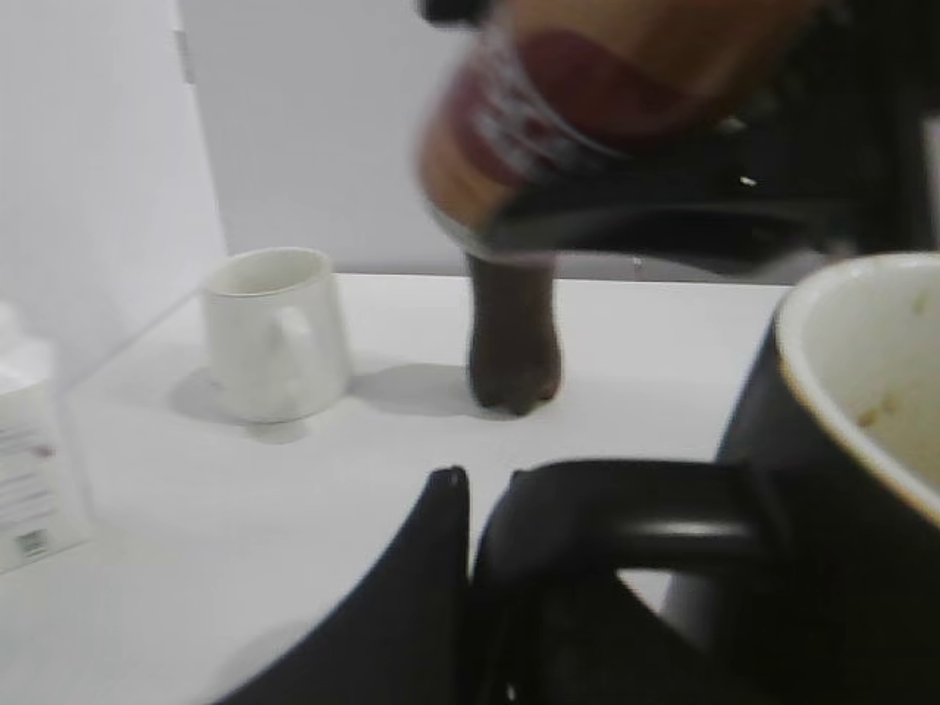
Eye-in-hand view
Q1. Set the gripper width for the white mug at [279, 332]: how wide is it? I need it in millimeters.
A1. Something like 85 millimeters.

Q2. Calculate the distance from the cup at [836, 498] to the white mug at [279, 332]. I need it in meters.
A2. Best guess: 0.386 meters.

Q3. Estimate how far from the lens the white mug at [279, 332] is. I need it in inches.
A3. That's 16.8 inches.

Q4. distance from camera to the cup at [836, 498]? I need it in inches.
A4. About 2.7 inches from the camera.

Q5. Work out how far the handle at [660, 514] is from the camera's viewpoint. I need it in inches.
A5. It's roughly 2.8 inches from the lens.

